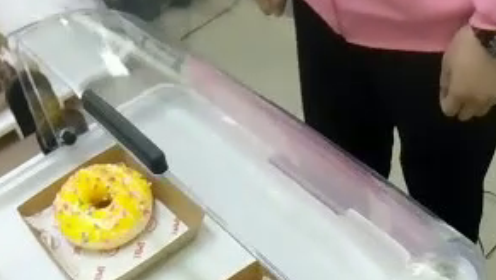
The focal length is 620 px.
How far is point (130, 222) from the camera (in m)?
0.558
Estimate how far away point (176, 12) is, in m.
2.608
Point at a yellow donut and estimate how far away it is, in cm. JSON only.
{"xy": [106, 202], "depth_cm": 59.7}
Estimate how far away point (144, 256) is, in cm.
56.0
